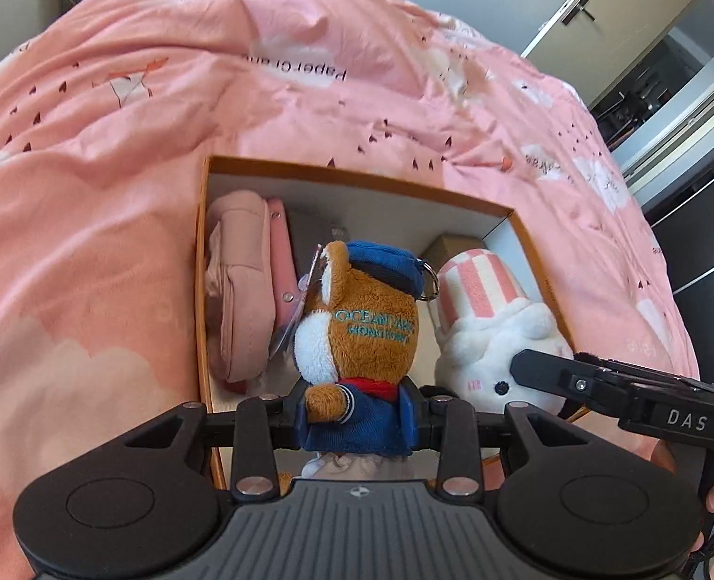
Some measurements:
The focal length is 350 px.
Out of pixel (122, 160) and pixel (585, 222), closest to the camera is pixel (122, 160).
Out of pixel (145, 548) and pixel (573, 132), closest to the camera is pixel (145, 548).
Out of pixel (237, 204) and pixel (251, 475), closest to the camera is pixel (251, 475).
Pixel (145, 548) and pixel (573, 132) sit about 117.2cm from each other.
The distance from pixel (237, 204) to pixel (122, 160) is 13.3cm.
